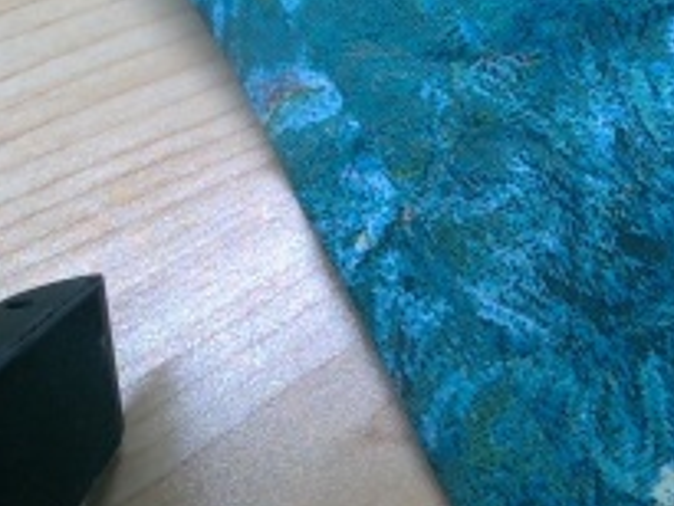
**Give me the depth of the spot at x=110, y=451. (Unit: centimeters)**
around 9.4 centimeters

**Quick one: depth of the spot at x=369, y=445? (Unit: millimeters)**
around 98 millimeters

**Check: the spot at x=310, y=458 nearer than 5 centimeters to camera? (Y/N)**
N

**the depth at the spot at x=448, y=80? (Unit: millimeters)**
around 115 millimeters

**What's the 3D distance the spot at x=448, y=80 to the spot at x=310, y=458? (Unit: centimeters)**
around 6.3 centimeters

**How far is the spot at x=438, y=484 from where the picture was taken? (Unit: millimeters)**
around 95 millimeters

